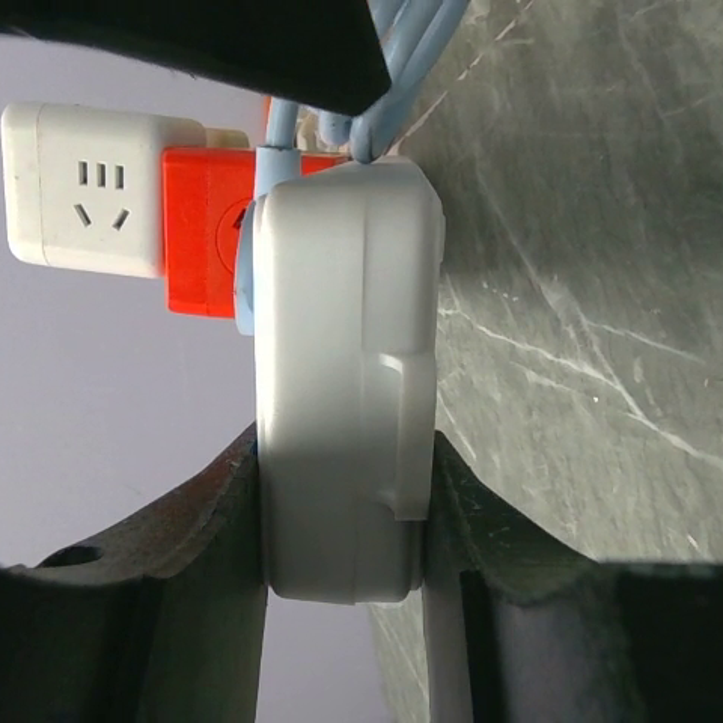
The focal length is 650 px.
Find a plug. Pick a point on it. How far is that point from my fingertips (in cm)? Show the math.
Where the fingertips would meet: at (352, 442), depth ≈ 14.9 cm
Plug: at (82, 151), depth ≈ 22.1 cm
Ahead = object depth - fingertip depth = 22.1 - 14.9 = 7.2 cm
Right of the fingertips ≈ -9.6 cm
Down from the fingertips ≈ -9.1 cm
Total distance = sqrt(ahead^2 + right^2 + down^2) = sqrt(7.2^2 + (-9.6)^2 + (-9.1)^2) = 15.1 cm
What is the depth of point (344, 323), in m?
0.10
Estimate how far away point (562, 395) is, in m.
0.28
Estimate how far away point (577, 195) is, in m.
0.24
